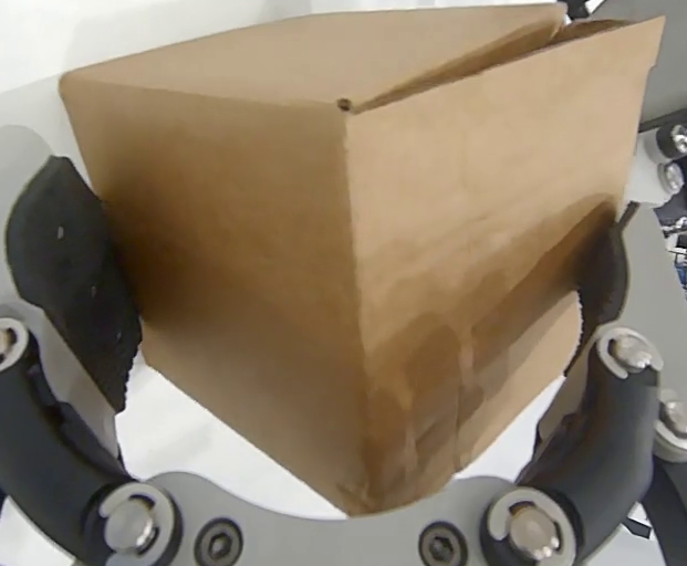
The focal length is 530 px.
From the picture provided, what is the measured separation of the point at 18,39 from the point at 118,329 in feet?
0.210

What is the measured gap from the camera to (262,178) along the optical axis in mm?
75

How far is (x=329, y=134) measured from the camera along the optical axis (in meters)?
0.063

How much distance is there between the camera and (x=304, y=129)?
0.065 m

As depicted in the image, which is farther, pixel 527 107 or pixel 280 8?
pixel 280 8

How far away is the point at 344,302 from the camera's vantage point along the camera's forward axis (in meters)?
0.078

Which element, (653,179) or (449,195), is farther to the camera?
(653,179)

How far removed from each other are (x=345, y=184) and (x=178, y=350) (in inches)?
2.89

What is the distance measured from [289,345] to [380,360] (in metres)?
0.016

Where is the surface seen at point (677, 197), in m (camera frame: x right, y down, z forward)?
(0.106, -0.027, 0.166)

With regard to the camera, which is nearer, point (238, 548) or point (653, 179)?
point (238, 548)

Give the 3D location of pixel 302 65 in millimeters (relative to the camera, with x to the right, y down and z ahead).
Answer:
(-7, -35, 82)

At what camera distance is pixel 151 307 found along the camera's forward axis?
4.83 inches

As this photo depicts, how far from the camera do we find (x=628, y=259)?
101 millimetres

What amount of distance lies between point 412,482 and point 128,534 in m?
0.054

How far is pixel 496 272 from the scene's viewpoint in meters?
0.095

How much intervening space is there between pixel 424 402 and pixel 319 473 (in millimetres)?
24

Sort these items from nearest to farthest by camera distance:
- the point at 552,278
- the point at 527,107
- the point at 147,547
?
1. the point at 147,547
2. the point at 527,107
3. the point at 552,278

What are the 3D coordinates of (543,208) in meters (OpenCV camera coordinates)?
(0.037, -0.014, 0.097)

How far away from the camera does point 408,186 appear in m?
0.073

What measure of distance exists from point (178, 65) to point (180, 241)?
0.034 meters

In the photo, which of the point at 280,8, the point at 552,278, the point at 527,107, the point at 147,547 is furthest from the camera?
the point at 280,8

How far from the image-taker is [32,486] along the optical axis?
0.069 m
